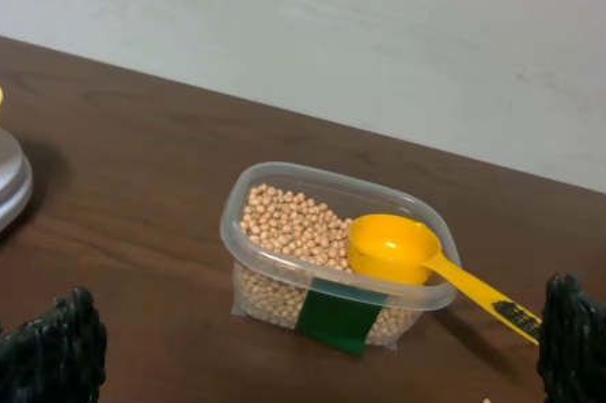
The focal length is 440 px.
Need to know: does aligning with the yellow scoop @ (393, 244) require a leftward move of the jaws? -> No
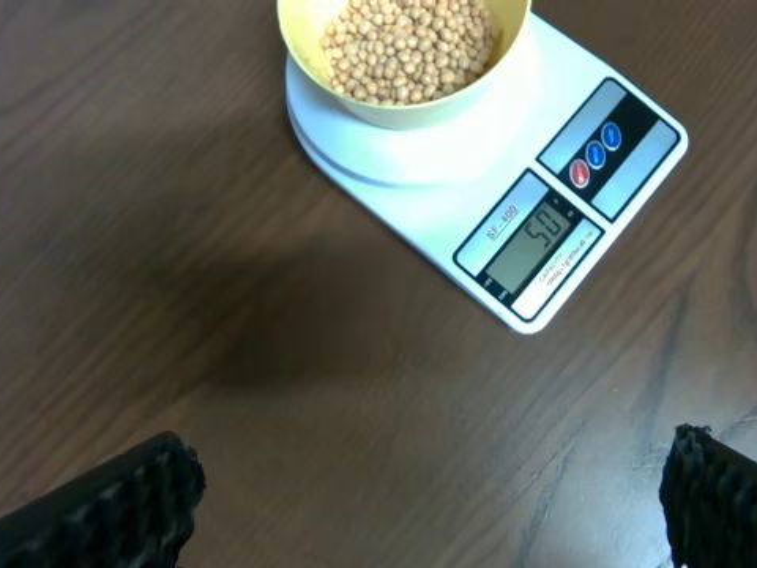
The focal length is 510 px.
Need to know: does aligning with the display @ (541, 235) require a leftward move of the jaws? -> No
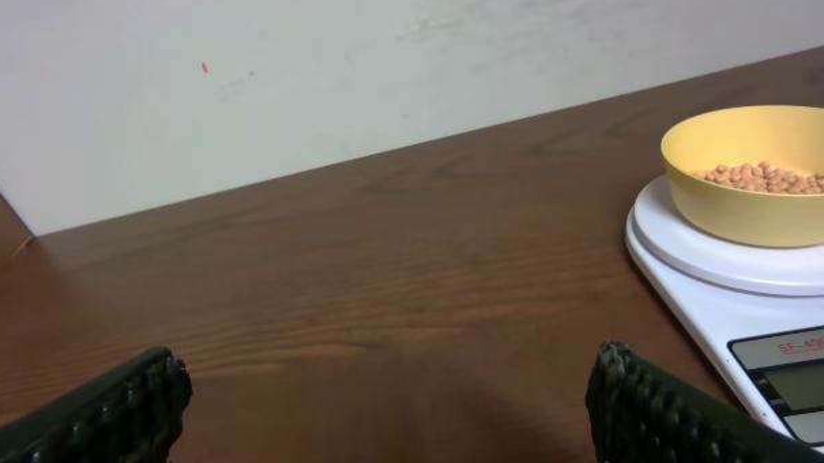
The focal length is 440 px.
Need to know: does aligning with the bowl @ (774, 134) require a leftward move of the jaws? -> No
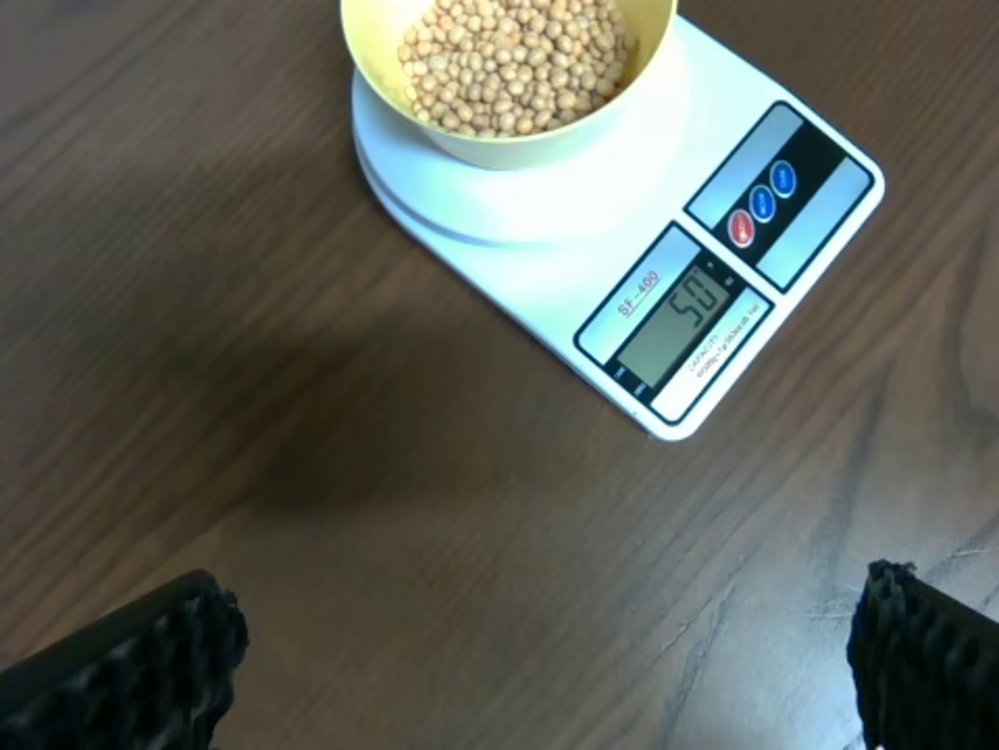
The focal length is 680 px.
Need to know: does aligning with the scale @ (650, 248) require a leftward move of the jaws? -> No
